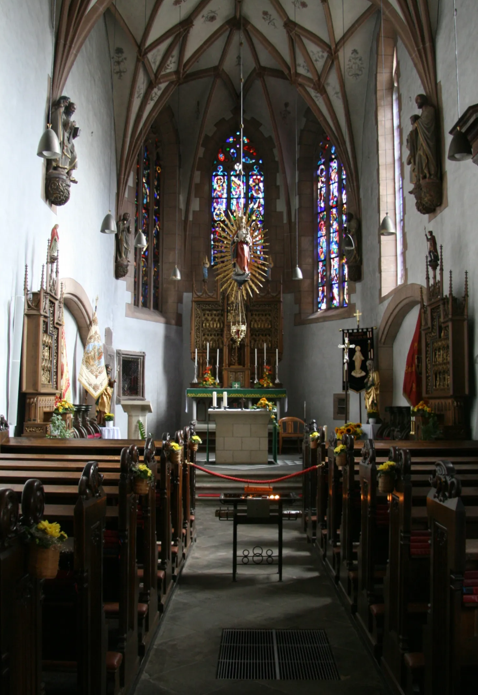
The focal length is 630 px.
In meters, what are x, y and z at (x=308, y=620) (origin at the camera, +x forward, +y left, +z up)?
(5.20, -0.57, -2.26)

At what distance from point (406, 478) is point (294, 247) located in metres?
14.6

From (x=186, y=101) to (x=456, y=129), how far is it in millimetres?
14905

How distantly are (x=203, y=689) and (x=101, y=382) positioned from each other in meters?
8.13

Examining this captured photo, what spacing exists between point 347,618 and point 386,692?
1.37 meters

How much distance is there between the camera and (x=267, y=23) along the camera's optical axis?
1527 centimetres

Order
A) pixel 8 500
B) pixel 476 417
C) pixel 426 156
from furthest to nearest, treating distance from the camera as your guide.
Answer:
pixel 426 156 > pixel 476 417 > pixel 8 500

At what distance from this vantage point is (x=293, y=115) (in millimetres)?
18248

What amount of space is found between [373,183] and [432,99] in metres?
3.72

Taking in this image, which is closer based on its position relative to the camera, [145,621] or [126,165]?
[145,621]

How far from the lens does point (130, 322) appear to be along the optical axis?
52.3 ft

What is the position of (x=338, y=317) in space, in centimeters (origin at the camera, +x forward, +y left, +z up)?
(1610, -251, 75)

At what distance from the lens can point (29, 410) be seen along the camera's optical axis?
8.72 m

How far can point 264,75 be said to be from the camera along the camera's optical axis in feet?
57.1

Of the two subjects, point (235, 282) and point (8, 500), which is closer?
point (8, 500)

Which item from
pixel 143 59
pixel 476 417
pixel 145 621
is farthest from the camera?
pixel 143 59

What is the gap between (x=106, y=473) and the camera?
16.7 ft

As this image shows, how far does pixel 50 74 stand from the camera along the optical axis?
10102mm

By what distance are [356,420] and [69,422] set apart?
25.5ft

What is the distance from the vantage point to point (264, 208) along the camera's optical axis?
18.8m

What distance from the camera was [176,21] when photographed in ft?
47.7

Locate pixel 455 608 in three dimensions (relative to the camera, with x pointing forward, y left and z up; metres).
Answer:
(2.91, -1.00, -1.21)

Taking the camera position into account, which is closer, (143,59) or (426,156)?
(426,156)
